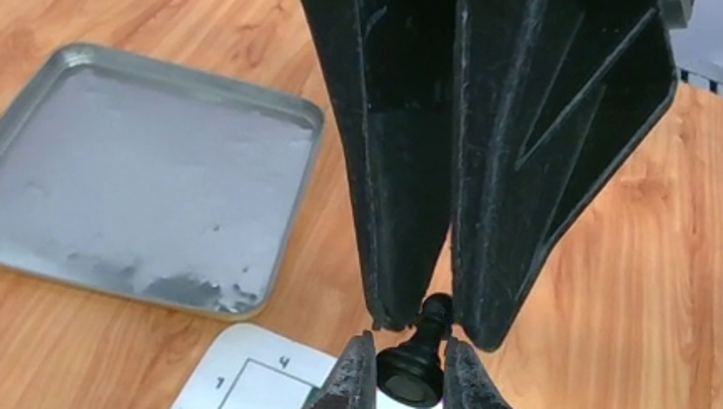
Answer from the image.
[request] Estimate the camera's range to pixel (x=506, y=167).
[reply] It's about 13.7 cm away.
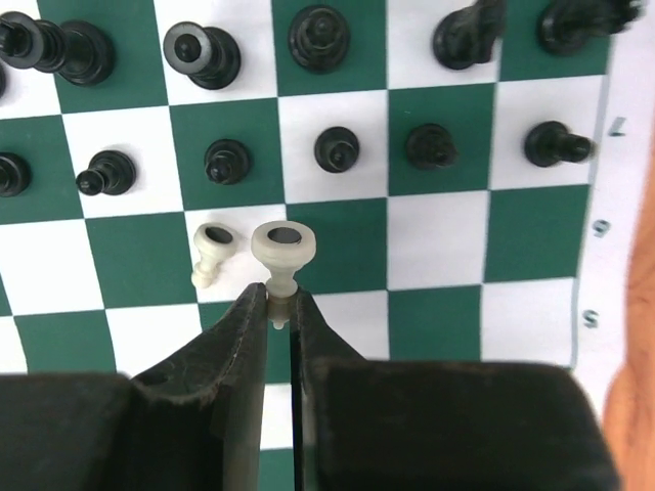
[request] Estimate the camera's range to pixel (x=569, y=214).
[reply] It's about 16.9 cm away.
